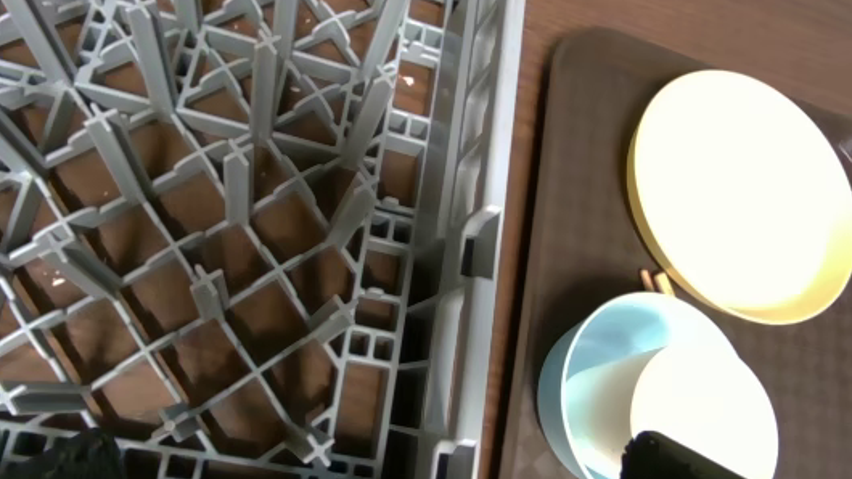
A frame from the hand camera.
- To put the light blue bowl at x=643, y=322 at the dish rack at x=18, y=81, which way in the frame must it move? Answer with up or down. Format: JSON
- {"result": "up"}
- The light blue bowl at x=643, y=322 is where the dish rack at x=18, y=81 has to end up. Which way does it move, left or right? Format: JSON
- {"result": "right"}
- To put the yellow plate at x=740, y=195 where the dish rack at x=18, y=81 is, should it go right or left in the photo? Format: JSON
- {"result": "left"}
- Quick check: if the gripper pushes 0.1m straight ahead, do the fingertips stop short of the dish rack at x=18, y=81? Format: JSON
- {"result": true}
